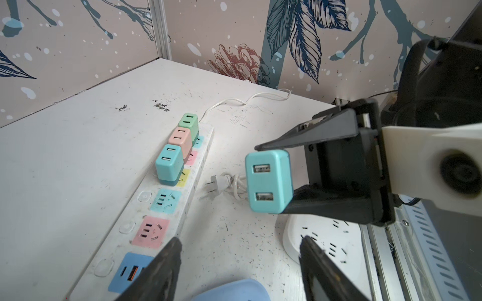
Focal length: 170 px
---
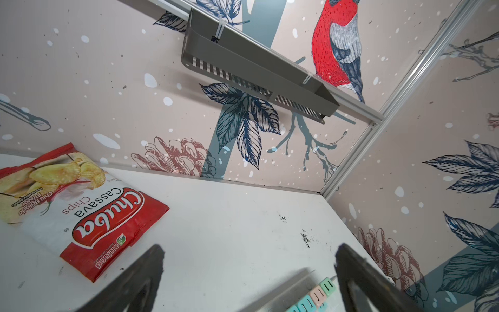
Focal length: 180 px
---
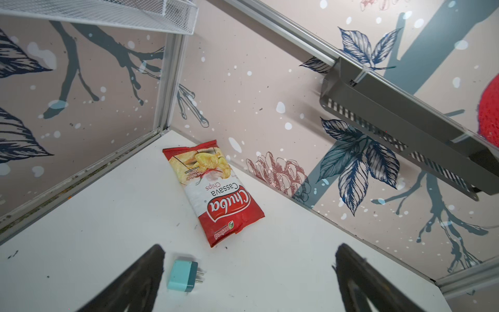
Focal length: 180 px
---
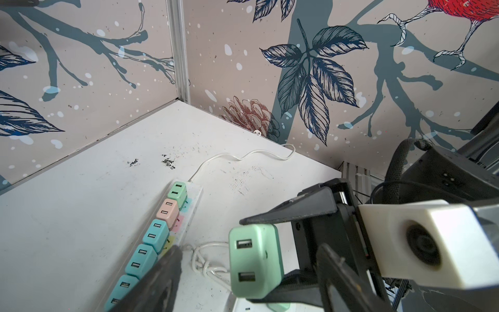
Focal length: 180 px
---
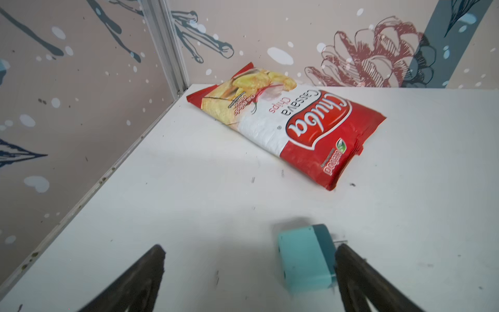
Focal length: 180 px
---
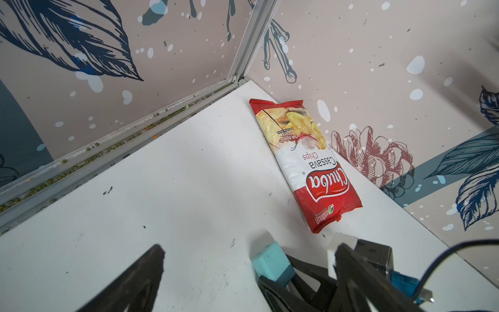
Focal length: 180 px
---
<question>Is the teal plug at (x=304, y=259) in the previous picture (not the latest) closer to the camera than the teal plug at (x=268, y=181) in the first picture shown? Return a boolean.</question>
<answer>false</answer>
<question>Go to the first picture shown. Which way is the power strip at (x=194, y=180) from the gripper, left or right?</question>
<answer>left</answer>
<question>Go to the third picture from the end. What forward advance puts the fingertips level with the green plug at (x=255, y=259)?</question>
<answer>1.2 cm</answer>
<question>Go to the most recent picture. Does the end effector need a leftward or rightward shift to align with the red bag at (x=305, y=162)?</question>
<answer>right</answer>
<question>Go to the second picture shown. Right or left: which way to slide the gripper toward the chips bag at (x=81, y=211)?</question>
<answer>left</answer>
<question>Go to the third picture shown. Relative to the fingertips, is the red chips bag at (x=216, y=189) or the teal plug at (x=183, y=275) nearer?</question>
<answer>the teal plug</answer>
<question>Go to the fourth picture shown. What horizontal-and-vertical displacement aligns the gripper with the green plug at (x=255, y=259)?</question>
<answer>0.5 cm right; 2.3 cm down</answer>
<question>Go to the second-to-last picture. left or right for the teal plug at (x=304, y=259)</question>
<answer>right</answer>
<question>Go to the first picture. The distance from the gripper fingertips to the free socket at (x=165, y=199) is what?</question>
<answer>18.9 cm</answer>
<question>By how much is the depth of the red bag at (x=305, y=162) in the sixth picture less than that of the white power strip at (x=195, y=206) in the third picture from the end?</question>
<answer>6.0 cm</answer>
